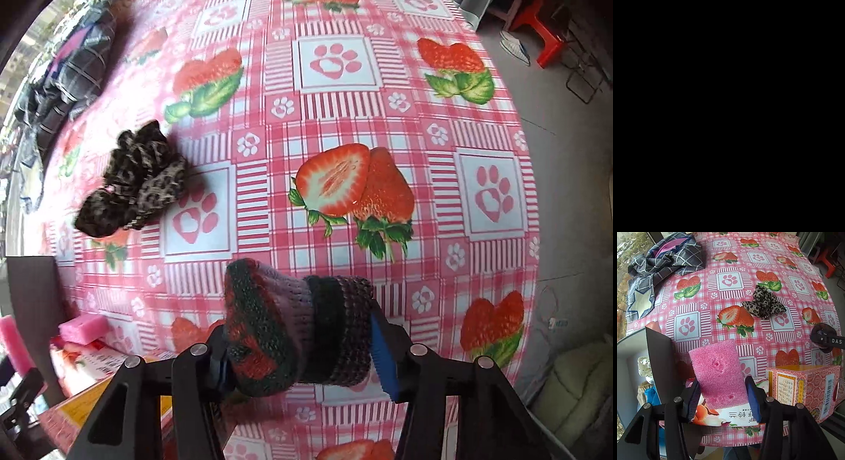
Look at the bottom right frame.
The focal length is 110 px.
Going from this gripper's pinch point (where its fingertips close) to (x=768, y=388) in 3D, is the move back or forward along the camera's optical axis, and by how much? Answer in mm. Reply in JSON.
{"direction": "forward", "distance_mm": 49}

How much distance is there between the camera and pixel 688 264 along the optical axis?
0.808 feet

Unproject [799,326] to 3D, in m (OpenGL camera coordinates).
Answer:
(0.192, 0.055, -0.256)

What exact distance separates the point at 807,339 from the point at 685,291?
37.9 cm

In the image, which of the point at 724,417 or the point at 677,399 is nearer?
the point at 677,399

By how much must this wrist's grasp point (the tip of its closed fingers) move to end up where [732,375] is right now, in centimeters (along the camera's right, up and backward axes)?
(1.1, 0.9, 1.7)

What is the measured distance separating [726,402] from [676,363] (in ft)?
0.606

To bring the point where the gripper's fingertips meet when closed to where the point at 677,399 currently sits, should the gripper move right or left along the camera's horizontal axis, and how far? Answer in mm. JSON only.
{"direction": "left", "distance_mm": 32}

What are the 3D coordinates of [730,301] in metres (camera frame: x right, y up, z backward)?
(0.000, 0.116, -0.264)

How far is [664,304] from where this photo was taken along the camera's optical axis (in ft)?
0.863

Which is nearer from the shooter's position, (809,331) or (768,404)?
(768,404)

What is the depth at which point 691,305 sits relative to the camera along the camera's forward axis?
0.263 metres

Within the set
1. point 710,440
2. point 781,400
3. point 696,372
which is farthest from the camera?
point 710,440

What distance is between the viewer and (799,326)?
256 mm

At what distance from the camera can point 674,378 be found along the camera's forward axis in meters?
0.206

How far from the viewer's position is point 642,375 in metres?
0.183

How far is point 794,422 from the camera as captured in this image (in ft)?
0.165

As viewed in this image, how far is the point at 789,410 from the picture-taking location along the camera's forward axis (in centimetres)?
6.3

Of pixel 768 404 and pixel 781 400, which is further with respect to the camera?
pixel 781 400

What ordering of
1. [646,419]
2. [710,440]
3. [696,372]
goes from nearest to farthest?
1. [646,419]
2. [696,372]
3. [710,440]

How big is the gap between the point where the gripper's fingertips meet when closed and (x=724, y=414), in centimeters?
8.9

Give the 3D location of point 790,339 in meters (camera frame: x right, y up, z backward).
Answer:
(0.154, 0.018, -0.251)

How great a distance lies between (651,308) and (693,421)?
1.095 feet

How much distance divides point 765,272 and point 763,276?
0.070ft

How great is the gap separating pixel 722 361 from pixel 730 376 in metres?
0.019

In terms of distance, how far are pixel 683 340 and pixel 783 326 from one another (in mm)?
257

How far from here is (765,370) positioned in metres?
0.237
